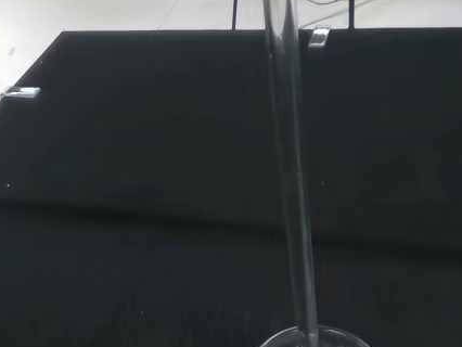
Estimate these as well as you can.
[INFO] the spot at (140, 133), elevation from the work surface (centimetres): 0.0
